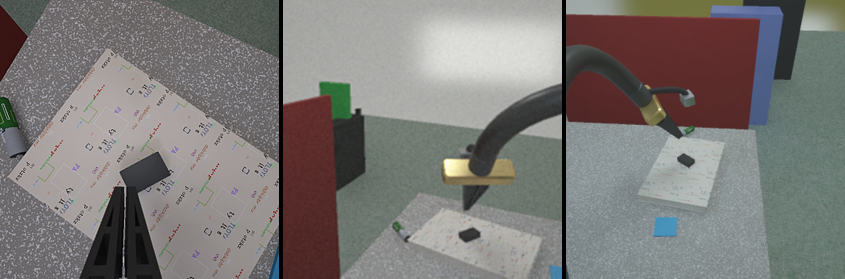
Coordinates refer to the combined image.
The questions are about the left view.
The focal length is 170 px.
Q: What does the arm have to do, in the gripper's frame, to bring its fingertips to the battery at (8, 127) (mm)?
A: To get to the battery at (8, 127): 124 millimeters left, 2 millimeters up and 97 millimeters forward.
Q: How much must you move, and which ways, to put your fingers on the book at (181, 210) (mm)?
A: Travel 51 millimeters right, 67 millimeters down and 48 millimeters forward.
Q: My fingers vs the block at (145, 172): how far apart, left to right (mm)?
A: Approximately 16 millimeters right.
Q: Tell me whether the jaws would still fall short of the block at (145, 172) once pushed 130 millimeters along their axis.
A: No
